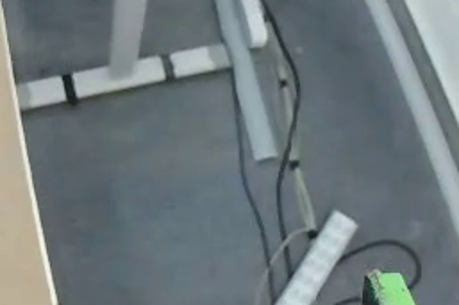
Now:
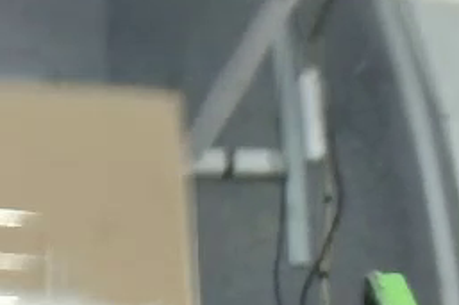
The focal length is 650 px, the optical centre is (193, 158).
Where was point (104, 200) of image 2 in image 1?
out of view
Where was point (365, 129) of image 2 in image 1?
[309, 3]
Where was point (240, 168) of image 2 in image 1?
[181, 72]
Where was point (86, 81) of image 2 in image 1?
out of view
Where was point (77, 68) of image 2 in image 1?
out of view
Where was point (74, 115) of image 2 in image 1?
out of view
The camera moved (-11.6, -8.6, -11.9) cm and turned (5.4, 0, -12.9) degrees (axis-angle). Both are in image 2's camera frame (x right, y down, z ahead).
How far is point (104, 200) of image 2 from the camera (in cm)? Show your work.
Same point in image 1: out of view, so can't triangulate
Depth ~ 57.5 cm
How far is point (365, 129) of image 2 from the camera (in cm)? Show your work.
Same point in image 1: (309, 3)
Lens distortion: too large to triangulate
Depth ~ 173.9 cm
